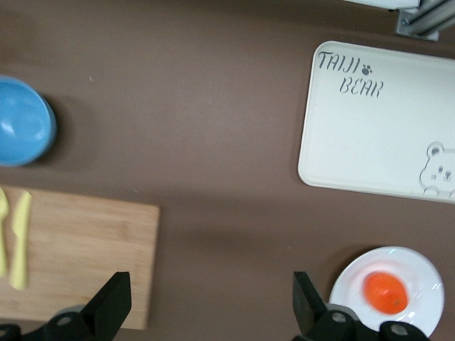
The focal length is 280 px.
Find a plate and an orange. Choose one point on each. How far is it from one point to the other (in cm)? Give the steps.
Plate: pixel (421, 270), depth ≈ 54.4 cm
Orange: pixel (384, 294), depth ≈ 51.5 cm
Gap in the image plane ≈ 9.8 cm
Depth gap = 54.4 − 51.5 = 2.9 cm
Total distance = √(gap in the image plane² + depth gap²) = √(9.8² + 2.9²) = 10.2 cm
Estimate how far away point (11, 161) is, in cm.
44.5
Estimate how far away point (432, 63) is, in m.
0.525
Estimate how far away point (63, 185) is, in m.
0.493
